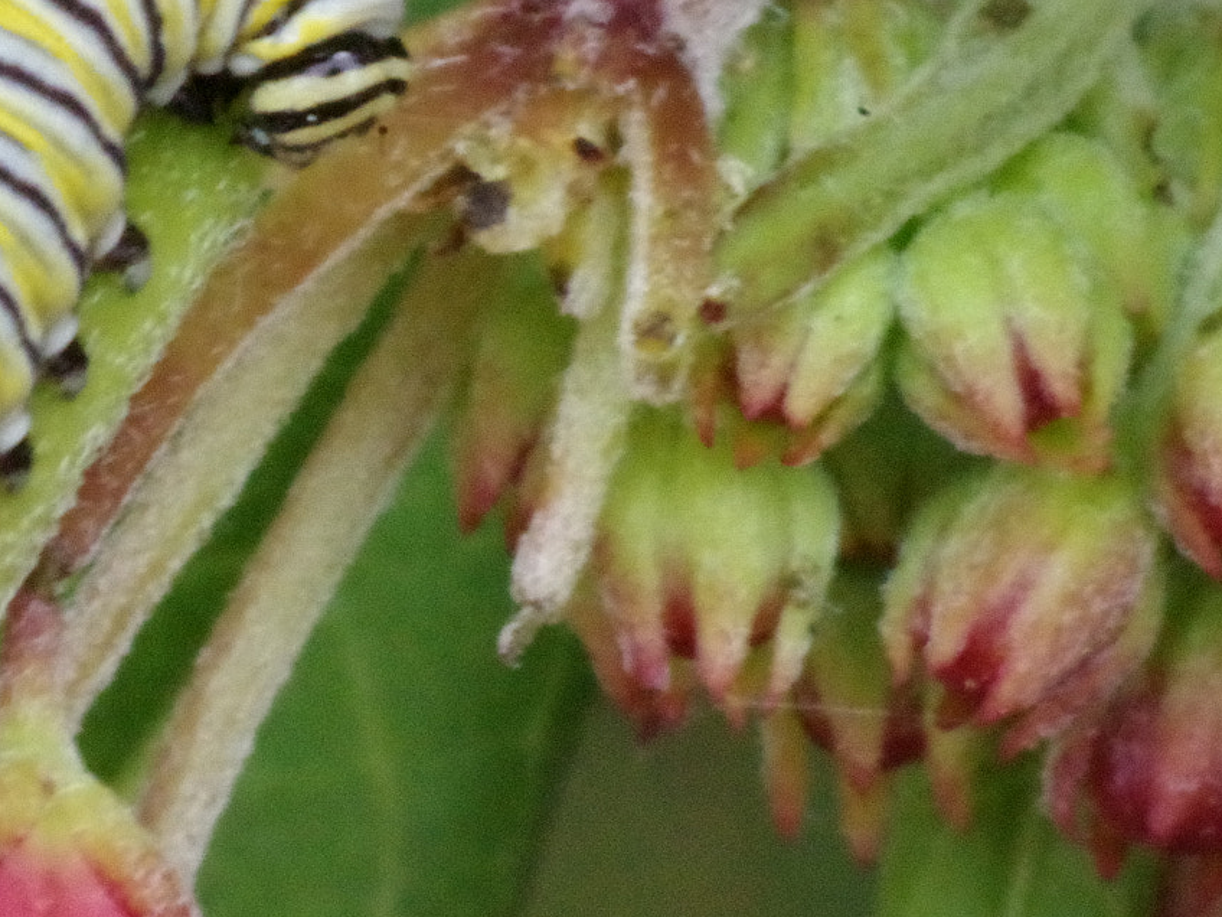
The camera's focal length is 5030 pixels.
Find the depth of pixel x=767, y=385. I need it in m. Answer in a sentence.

The depth of pixel x=767, y=385 is 0.107 m.

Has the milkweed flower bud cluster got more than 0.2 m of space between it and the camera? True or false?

false

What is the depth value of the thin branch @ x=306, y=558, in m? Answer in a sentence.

The thin branch @ x=306, y=558 has a depth from the camera of 0.108 m.

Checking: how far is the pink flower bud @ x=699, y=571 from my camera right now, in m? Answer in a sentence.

The distance from the camera to the pink flower bud @ x=699, y=571 is 0.109 m.

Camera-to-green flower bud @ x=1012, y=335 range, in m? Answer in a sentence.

The distance between the lens and the green flower bud @ x=1012, y=335 is 0.107 m.

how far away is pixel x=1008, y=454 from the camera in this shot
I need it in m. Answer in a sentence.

In camera coordinates, pixel x=1008, y=454 has a depth of 0.108 m.

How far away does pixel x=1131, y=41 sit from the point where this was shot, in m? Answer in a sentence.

Pixel x=1131, y=41 has a depth from the camera of 0.112 m.

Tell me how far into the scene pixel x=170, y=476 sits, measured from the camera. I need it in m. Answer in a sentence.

Pixel x=170, y=476 is at a depth of 0.106 m.

